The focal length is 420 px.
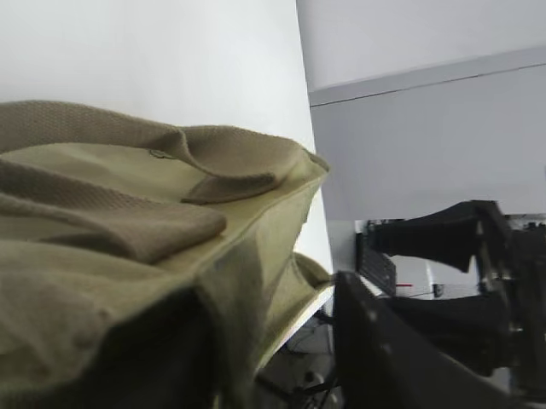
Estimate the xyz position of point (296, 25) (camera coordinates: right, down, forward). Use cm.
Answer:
(3.7, -26.2, 67.1)

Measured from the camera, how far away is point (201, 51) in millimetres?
437

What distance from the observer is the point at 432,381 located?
2.71 inches

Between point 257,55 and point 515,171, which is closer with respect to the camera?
point 257,55

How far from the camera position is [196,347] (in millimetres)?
82

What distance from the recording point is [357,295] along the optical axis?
3.97 inches

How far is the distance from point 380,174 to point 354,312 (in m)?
1.02

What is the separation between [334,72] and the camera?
27.90 inches

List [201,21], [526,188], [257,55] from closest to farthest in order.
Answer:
[201,21]
[257,55]
[526,188]

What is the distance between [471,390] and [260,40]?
54.4cm

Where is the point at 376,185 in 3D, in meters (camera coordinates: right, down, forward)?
(0.269, -0.013, 1.092)

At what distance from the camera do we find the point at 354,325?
99 mm

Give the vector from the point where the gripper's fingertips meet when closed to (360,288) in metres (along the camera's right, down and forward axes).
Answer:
(0.019, -0.011, -0.014)

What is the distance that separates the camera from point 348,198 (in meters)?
1.13

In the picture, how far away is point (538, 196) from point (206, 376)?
3.374 ft

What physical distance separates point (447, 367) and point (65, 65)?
0.31m

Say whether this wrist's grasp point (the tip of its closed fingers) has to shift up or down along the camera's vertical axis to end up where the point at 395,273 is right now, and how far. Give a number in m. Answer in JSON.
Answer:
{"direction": "down", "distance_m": 0.260}

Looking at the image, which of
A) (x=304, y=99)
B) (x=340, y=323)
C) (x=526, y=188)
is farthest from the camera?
(x=526, y=188)

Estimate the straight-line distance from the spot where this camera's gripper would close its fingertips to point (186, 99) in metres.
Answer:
0.33

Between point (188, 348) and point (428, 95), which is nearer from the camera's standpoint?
point (188, 348)

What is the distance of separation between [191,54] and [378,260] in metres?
1.06

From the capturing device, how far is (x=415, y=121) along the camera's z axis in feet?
3.36

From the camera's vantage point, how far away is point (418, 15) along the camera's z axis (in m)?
0.64

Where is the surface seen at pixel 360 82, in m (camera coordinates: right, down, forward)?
(0.146, -0.181, 0.703)

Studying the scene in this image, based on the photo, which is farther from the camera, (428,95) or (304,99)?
(428,95)

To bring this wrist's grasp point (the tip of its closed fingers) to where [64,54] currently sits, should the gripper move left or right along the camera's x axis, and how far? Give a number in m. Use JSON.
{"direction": "left", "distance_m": 0.148}
